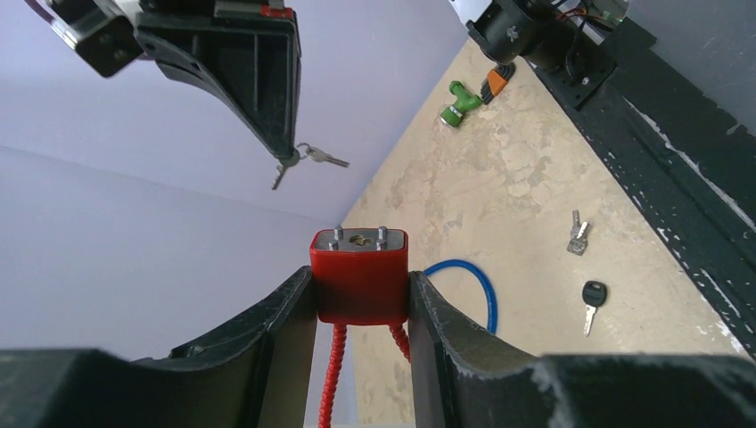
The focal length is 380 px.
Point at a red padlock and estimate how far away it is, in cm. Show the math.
Position in the image: (357, 256)
Endpoints: (358, 228), (360, 325)
Apparent size = √((360 − 358)² + (325 − 228)²) = 97 px
Real size ≈ 3.3 cm
Depth = focal length × real size / apparent size = 380 × 3.3 / 97 = 12.9 cm
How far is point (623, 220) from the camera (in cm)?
42.7
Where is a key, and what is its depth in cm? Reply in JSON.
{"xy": [594, 289], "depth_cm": 43.4}
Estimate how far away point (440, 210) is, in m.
0.743
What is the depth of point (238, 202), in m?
1.087
